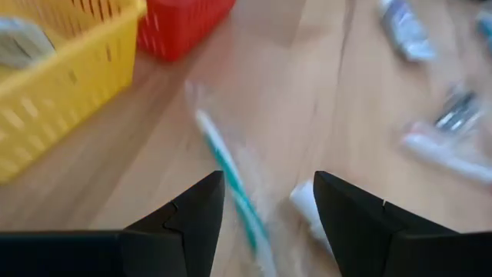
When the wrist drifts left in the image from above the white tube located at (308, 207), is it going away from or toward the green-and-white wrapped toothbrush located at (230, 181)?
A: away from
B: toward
B
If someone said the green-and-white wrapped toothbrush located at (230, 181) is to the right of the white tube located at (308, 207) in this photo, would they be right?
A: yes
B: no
B
